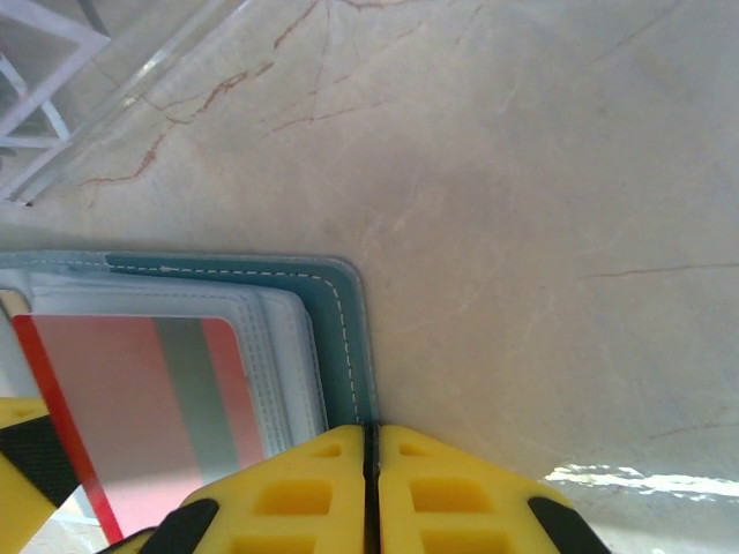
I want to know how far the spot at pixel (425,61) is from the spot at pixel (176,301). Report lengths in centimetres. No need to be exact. 6cm
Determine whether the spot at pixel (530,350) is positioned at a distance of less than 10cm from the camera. Yes
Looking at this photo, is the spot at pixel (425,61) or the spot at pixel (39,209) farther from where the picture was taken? The spot at pixel (39,209)
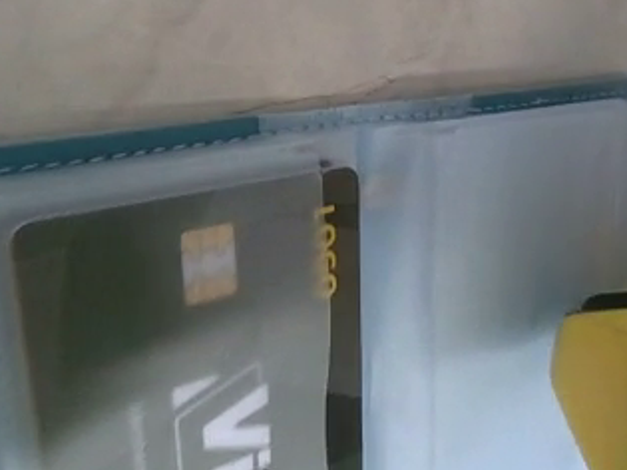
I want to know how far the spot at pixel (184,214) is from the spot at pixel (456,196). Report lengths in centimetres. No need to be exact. 5cm
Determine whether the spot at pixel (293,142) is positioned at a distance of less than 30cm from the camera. Yes
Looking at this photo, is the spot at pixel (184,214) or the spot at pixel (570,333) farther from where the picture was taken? The spot at pixel (570,333)
